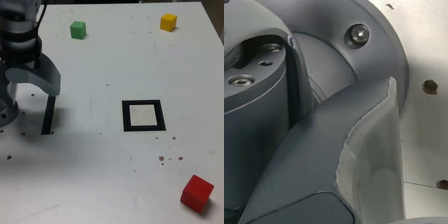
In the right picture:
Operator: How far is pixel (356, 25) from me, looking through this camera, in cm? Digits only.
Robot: 17.2
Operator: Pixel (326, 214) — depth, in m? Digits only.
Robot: 0.071
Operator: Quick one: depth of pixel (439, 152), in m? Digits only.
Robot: 0.205
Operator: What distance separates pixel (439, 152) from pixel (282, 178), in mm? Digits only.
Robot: 144
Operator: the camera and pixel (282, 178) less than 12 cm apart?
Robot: Yep.
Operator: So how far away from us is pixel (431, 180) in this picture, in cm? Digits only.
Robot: 21.8
